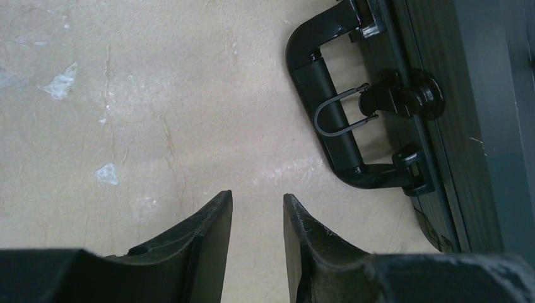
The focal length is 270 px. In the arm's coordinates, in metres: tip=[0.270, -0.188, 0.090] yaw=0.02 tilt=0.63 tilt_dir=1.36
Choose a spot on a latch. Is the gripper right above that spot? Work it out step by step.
Latch: at (385, 96)
Where the gripper would land: (245, 160)
Offset right in the image ~ 0.090 m
Offset up in the image ~ 0.054 m
Image right, in the arm's axes = (cos(yaw), sin(yaw)) = (cos(0.02), sin(0.02)) = (1.000, 0.020)
Image up, in the arm's axes = (-sin(yaw), cos(yaw)) = (-0.020, 1.000)
Move = offset right * image right + offset up * image up = 0.090 * (1.000, 0.020) + 0.054 * (-0.020, 1.000) = (0.089, 0.056) m
Goal = tip + move = (0.270, -0.188) + (0.089, 0.056) = (0.359, -0.132) m
Length of the move = sqrt(0.089**2 + 0.056**2) = 0.105 m
Lined up (within 0.02 m)? 0.105 >= 0.02, so no
